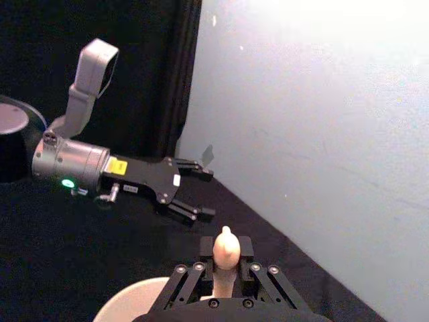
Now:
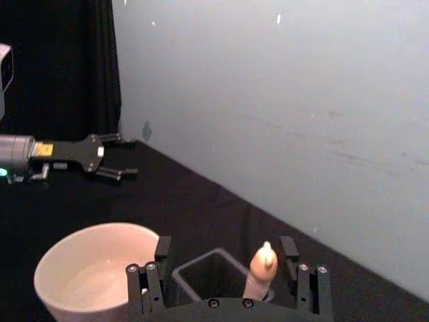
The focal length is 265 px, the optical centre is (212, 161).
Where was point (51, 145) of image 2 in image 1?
[125, 163]
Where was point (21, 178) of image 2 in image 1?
[85, 192]
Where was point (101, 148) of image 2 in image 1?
[177, 176]
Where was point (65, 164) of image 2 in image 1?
[136, 188]
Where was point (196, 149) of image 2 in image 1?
[264, 188]
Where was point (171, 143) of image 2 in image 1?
[234, 175]
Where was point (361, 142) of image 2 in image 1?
out of view
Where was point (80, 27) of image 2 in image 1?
[163, 42]
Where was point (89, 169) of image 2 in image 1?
[163, 200]
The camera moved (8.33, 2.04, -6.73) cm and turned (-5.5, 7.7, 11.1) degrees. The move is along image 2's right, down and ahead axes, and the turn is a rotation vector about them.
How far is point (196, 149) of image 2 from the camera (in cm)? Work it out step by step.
Same point in image 1: (264, 188)
Lens distortion: small
Corrected for the turn = (264, 188) rotated by (5.5, -7.7, -11.1) degrees = (230, 155)
Shift in x = 230 − 196 = 34 px
Pixels from centre = 230 − 212 = 18 px
Depth = (focal length × move right − pixels from centre × move ahead) ÷ shift = (265 × 8.33 − 18 × (-6.73)) ÷ 34 = (2207.45 − (-121.14)) ÷ 34 = 2328.59 ÷ 34 = 68.5 cm
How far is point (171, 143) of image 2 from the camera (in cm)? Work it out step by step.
Same point in image 1: (234, 175)
Lens distortion: small
Corrected for the turn = (234, 175) rotated by (5.5, -7.7, -11.1) degrees = (198, 149)
Shift in x = 198 − 171 = 27 px
Pixels from centre = 198 − 212 = -14 px
Depth = (focal length × move right − pixels from centre × move ahead) ÷ shift = (265 × 8.33 − (-14) × (-6.73)) ÷ 27 = (2207.45 − 94.22) ÷ 27 = 2113.23 ÷ 27 = 78.3 cm
